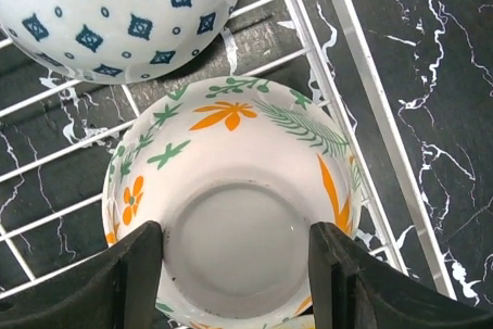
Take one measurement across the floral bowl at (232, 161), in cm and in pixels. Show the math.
Actual size ≈ 10.7 cm
Edges: (161, 310), (297, 91)
Apparent size = √((297 − 161)² + (310 − 91)²) = 258 px
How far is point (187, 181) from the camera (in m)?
0.153
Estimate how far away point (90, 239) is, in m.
0.251
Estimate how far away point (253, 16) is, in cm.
22.9
